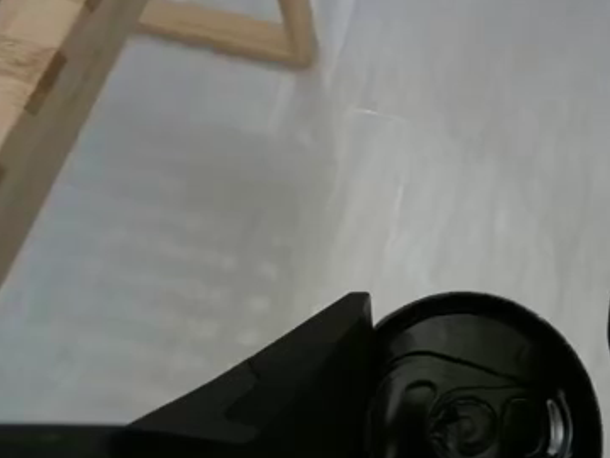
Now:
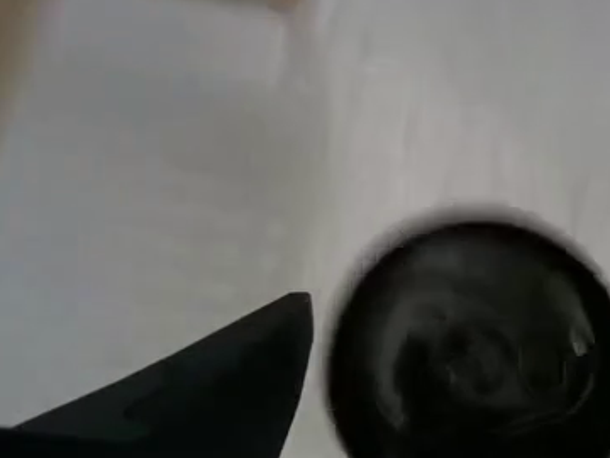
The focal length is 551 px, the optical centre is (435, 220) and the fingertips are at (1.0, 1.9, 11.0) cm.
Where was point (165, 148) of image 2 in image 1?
[174, 191]
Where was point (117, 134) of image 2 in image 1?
[130, 176]
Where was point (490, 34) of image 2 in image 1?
[489, 98]
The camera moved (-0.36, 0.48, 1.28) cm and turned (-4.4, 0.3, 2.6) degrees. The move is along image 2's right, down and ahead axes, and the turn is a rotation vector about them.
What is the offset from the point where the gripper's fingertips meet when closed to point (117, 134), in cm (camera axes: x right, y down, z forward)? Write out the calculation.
Match in image 1: (130, 176)
Lens distortion: small
Without the rotation = (130, 176) rotated by (4.4, -0.3, -2.6) degrees = (121, 147)
Shift in y = 147 - 134 = 13 px
Pixels from centre = 147 - 220 = -73 px
Depth = (focal length · move down - pixels from centre · move ahead) / shift = (551 · 0.48 - (-73) · 1.28) / 13 = (264.48 - (-93.44)) / 13 = 357.92 / 13 = 27.5 cm
Right of the camera = (x - centre x) · depth / focal length = (117 - 435) · 27.5 / 551 = -15.9 cm
Down from the camera = (y - centre y) · depth / focal length = (134 - 220) · 27.5 / 551 = -4.3 cm
From the fingertips = (right, down, depth) - fingertips = (-15.9, -4.3, 27.5) - (1.0, 1.9, 11.0) = (-16.9, -6.2, 16.5) cm
Between the fingers? no
